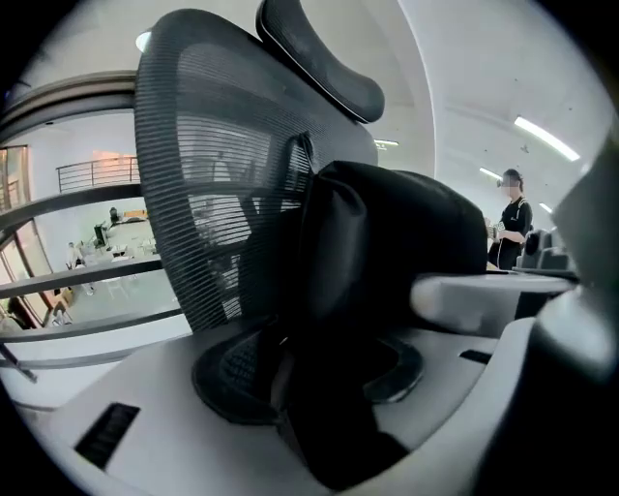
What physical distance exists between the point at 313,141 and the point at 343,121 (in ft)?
0.424

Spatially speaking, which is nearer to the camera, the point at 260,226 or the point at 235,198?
the point at 235,198

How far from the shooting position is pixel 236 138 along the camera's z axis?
121 mm

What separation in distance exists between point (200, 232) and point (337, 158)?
0.853ft

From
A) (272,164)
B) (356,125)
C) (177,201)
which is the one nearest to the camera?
(177,201)

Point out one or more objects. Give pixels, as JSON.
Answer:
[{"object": "person", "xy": [510, 218]}]

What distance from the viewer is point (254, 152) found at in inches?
5.48

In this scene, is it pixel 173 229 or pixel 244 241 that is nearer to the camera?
pixel 173 229

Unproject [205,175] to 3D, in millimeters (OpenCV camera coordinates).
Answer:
(-91, -62, 107)

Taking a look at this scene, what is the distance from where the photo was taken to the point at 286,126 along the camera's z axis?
0.162 meters

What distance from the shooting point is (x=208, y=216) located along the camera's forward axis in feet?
0.380

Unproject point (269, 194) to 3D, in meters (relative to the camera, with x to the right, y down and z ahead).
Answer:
(-0.045, -0.060, 0.162)

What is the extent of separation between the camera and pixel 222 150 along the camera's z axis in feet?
0.374

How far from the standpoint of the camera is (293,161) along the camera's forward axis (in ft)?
0.588

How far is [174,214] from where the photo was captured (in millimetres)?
93

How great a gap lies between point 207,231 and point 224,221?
0.019 metres

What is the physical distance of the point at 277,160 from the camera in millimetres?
161
